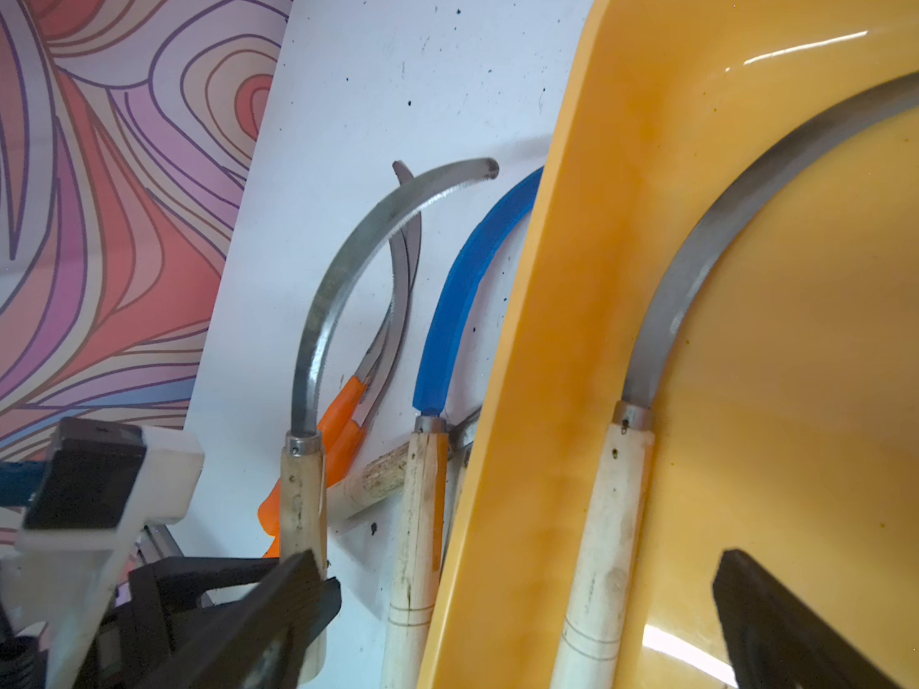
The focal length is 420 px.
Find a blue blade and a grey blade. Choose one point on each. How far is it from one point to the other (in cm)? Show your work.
Blue blade: at (509, 211), depth ≈ 24.6 cm
Grey blade: at (916, 89), depth ≈ 14.5 cm
Difference across the image ≈ 14.5 cm
Depth difference = 24.6 − 14.5 = 10.1 cm
Distance = √(difference across the image² + depth difference²) = √(14.5² + 10.1²) = 17.7 cm
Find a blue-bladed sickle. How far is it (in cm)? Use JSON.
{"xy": [422, 517], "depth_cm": 21.5}
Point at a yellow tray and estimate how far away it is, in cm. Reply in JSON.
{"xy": [896, 408], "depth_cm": 13.9}
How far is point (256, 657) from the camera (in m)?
0.07
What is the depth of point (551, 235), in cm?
15.2
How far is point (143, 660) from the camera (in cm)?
16.1
